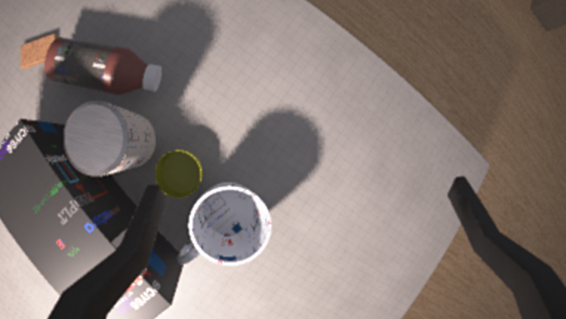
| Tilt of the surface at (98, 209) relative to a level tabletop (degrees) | 90 |
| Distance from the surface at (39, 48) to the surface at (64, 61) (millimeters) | 92 |
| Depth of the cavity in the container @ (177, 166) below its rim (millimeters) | 32 |
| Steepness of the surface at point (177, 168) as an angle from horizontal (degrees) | 0 |
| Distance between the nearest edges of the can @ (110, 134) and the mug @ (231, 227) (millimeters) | 75 |
